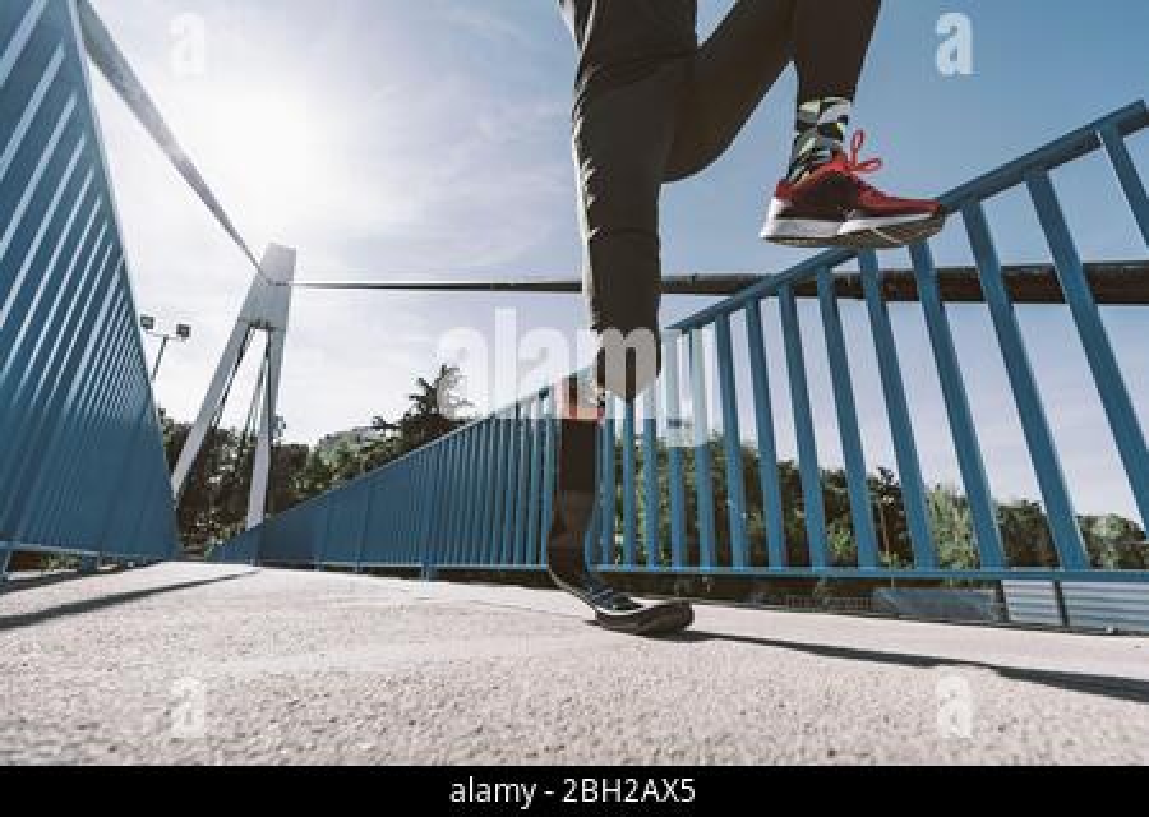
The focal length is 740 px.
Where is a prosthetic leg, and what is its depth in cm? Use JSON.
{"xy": [580, 524], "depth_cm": 135.2}
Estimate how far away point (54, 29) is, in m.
1.61
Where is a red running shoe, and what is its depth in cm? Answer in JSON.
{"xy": [848, 210], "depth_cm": 128.0}
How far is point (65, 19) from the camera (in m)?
1.61
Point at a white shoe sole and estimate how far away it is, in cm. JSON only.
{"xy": [848, 231], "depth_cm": 126.5}
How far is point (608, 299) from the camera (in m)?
1.32
